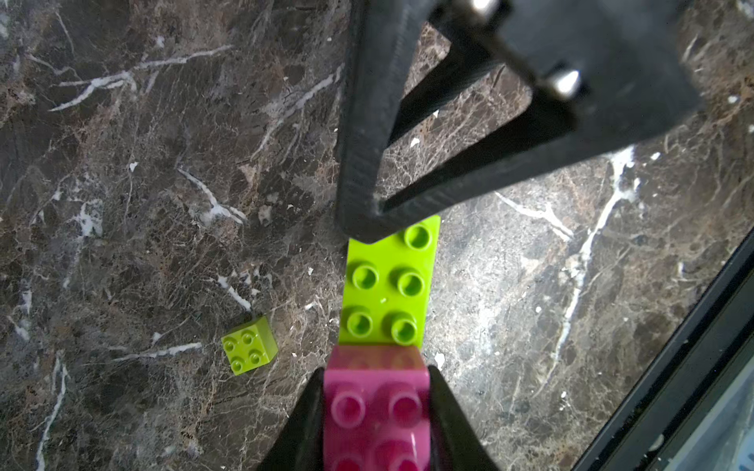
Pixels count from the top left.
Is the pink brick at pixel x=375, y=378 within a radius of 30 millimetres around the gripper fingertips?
Yes
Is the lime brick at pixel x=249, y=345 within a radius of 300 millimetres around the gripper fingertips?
Yes
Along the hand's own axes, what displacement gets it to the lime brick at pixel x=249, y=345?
Left 95 millimetres, down 84 millimetres and forward 85 millimetres
